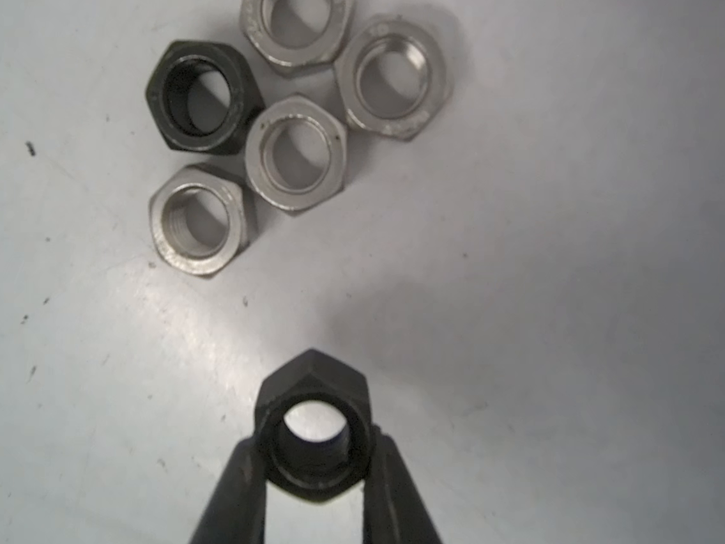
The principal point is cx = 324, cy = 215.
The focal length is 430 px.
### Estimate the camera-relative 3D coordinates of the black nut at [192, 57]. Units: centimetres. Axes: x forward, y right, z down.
(9.2, -2.7, -3.2)

